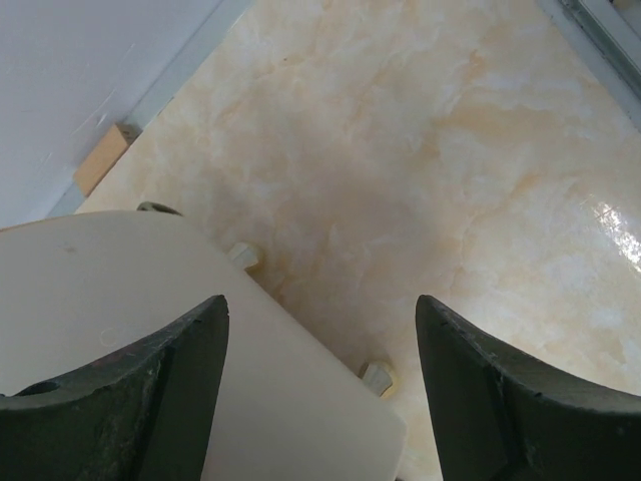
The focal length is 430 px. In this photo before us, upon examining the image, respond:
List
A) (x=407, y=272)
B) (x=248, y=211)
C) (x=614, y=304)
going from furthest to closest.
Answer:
(x=248, y=211) > (x=407, y=272) > (x=614, y=304)

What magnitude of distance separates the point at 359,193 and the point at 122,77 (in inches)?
8.39

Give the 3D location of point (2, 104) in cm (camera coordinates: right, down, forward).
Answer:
(-21.9, -9.3, 30.2)

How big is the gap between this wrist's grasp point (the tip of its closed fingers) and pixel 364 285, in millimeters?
145

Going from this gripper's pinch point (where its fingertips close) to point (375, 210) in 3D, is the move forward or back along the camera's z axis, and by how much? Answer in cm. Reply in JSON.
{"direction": "forward", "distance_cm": 13.3}

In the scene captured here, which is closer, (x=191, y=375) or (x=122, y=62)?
(x=191, y=375)

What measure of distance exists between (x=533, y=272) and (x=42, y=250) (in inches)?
9.82

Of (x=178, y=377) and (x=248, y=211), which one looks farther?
(x=248, y=211)

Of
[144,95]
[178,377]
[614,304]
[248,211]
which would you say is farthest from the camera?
[144,95]

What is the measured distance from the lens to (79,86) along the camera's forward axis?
1.069 feet

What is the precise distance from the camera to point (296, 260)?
311 millimetres

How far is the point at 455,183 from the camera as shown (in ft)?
0.847

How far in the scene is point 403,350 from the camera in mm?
284

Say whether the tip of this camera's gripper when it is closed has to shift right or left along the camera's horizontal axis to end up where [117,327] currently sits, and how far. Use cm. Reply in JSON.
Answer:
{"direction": "left", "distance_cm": 8.5}

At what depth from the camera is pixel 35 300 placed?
173 mm

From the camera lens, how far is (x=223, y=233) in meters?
0.335

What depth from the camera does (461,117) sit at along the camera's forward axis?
0.827 ft

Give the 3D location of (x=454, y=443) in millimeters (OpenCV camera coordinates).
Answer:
(33, 49, 104)

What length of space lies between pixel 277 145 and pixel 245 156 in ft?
0.092

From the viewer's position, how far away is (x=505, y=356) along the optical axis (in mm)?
92

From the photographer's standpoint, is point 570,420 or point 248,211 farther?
point 248,211

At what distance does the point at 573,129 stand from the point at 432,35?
97mm

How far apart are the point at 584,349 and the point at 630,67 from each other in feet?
0.504

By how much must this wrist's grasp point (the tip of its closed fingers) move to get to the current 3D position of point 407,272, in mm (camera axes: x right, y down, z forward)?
(55, -1, 128)

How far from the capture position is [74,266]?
19.2cm

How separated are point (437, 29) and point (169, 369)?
0.794ft

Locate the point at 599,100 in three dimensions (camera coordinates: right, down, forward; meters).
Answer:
(0.147, -0.074, 0.222)
